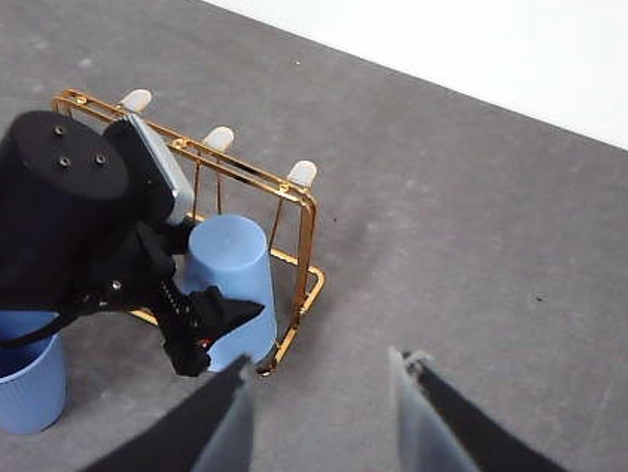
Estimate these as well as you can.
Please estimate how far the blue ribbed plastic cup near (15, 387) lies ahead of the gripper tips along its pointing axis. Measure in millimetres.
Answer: 285 millimetres forward.
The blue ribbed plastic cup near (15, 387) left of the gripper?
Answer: Yes
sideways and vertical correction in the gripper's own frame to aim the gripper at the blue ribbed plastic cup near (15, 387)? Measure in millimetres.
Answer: 217 millimetres left; 186 millimetres down.
